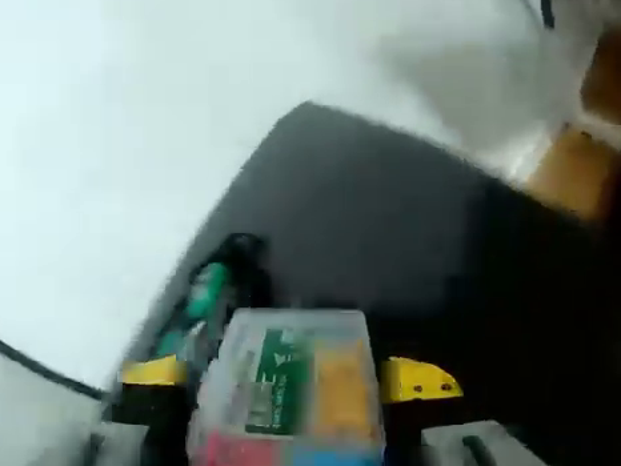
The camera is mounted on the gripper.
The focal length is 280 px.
the spot at (x=459, y=199) observed depth - 147 mm.
distance from camera to the spot at (x=455, y=185) - 154 mm.
the spot at (x=312, y=145) distance to camera - 334 mm.
